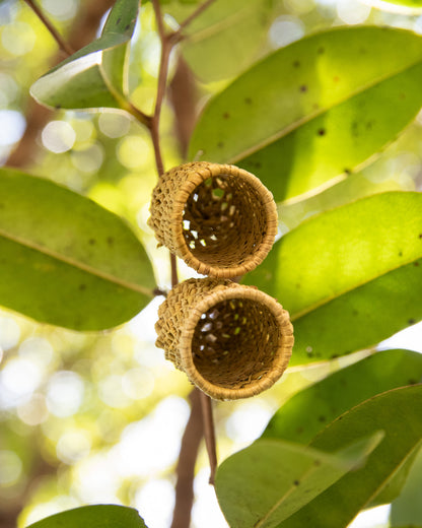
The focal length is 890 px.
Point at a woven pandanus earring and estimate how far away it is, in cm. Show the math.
Location: (225, 336)
Edge pixels: (160, 306), (286, 366)
Size in pixels = √((286 − 160)² + (366 − 306)²) = 140 px
True size ≈ 3.3 cm
Distance from the camera = focal length × true size / size in pixels = 890 × 3.3 / 140 = 21.0 cm
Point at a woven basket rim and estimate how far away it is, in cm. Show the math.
Location: (181, 204)
Edge pixels: (201, 162), (242, 274)
Size in pixels = √((242 − 201)² + (274 − 162)²) = 119 px
True size ≈ 2.8 cm
Distance from the camera = focal length × true size / size in pixels = 890 × 2.8 / 119 = 20.9 cm
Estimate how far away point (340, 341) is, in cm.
25.0
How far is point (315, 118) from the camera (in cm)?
26.0
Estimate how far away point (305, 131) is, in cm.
26.1
